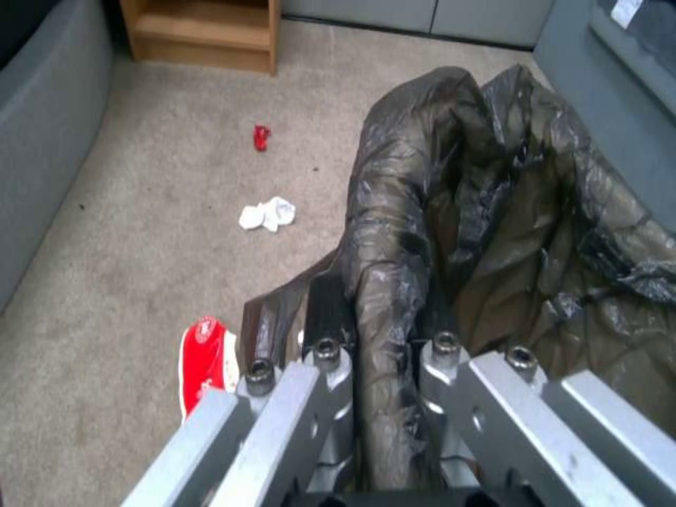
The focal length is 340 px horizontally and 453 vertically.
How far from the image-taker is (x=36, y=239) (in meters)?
0.618

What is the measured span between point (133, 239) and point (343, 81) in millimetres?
668

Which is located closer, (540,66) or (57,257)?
(57,257)

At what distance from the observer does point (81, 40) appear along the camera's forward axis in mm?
716

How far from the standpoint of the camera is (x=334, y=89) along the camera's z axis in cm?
100.6

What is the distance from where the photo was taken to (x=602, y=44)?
0.955m

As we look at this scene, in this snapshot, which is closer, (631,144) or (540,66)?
(631,144)

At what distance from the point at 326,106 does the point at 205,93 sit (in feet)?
1.067

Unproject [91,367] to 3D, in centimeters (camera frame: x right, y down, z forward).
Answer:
(-38.1, 12.7, 53.1)

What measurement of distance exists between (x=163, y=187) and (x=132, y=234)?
107 millimetres

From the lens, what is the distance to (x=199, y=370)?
0.510m

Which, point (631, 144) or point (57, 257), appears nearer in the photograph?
point (57, 257)

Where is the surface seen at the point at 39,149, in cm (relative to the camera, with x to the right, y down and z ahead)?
(-53.7, -14.6, 61.5)

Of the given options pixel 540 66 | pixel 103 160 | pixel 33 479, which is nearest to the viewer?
pixel 33 479

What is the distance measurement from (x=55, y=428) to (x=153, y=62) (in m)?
0.780

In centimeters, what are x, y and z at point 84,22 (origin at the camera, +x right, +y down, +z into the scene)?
(-53.8, -37.5, 72.7)

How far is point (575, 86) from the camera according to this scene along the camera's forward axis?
105.1 cm

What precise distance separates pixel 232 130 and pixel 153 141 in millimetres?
183

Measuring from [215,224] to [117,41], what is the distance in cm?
65.5

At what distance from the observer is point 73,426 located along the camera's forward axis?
1.599 feet

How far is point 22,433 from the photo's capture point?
0.476m

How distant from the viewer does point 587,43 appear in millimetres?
1004

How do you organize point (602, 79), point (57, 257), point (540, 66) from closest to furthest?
point (57, 257) < point (602, 79) < point (540, 66)
